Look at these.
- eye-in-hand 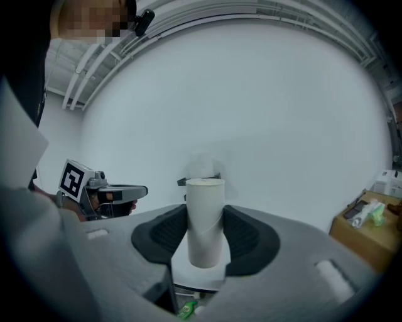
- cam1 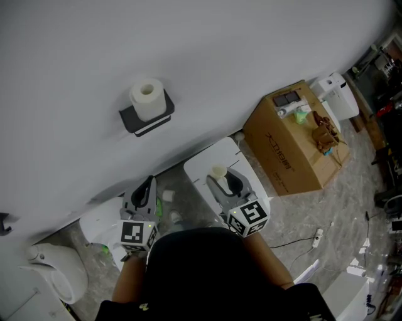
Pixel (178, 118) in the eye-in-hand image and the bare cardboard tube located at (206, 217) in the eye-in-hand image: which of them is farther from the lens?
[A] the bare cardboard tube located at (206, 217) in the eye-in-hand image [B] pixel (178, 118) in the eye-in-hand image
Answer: [B]
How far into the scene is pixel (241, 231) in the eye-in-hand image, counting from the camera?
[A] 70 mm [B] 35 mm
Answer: [A]
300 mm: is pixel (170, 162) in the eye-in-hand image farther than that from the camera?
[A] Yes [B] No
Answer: [A]
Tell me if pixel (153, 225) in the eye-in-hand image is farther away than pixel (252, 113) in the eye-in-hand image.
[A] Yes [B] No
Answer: [B]
